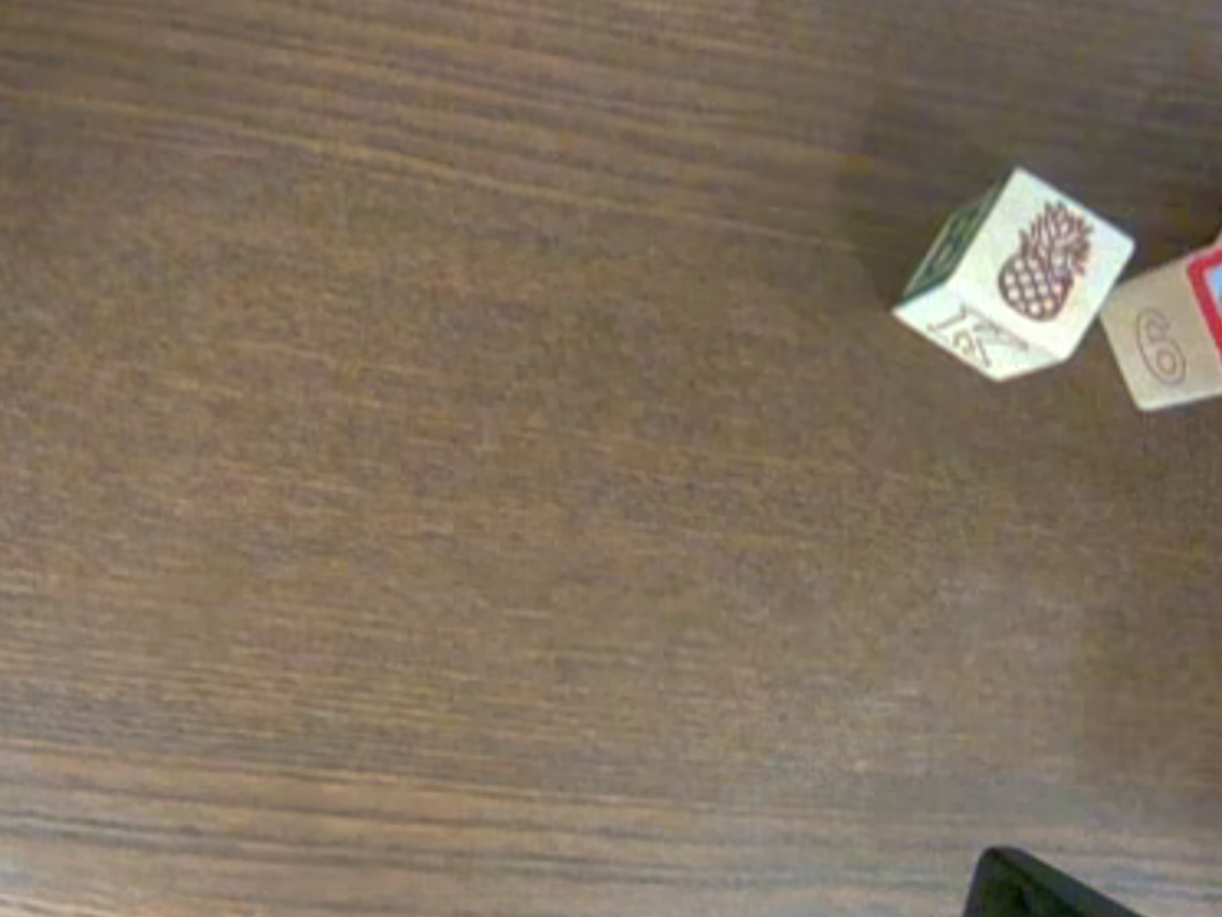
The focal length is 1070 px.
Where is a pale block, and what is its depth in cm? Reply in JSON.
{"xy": [1013, 284], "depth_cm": 22.3}
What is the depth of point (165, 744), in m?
0.245
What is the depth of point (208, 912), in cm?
24.4
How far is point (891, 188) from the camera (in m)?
0.255
